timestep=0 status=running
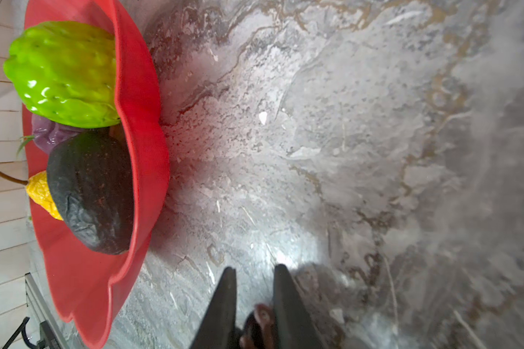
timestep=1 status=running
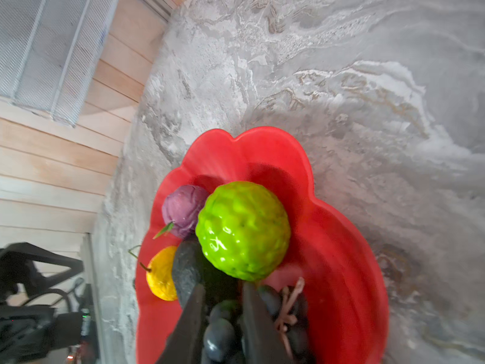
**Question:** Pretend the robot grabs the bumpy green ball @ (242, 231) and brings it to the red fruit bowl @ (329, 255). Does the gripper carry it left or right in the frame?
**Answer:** right

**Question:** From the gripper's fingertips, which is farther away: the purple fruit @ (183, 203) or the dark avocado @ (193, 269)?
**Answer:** the purple fruit

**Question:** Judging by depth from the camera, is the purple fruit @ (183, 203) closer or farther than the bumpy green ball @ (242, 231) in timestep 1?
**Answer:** farther

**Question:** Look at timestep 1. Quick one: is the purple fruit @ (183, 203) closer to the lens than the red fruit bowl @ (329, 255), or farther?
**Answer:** farther

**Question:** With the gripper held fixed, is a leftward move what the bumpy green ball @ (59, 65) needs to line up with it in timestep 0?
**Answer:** no

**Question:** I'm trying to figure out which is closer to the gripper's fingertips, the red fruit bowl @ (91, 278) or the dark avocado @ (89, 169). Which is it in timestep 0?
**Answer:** the dark avocado

